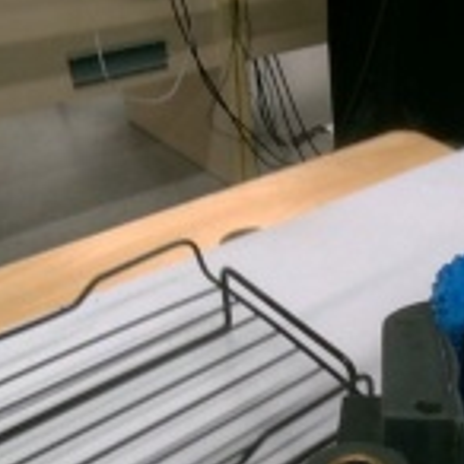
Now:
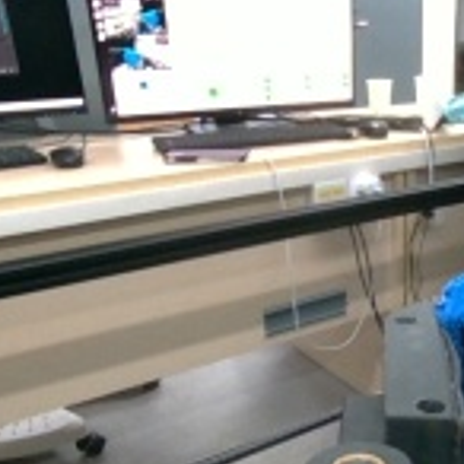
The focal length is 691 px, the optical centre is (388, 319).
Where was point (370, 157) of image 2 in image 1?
out of view
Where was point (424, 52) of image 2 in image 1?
out of view
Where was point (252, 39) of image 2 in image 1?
out of view
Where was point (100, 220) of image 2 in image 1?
out of view
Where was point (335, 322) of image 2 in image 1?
[155, 76]
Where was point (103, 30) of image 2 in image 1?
out of view
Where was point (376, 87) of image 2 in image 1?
out of view
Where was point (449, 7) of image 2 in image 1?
out of view
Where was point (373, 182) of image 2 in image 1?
out of view
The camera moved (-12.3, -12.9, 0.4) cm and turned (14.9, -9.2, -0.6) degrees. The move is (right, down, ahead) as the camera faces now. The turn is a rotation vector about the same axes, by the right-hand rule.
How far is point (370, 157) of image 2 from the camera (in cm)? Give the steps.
Match in image 1: out of view, so can't triangulate
Depth ≈ 147.3 cm
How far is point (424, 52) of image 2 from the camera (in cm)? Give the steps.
Match in image 1: out of view, so can't triangulate
Depth ≈ 443.3 cm
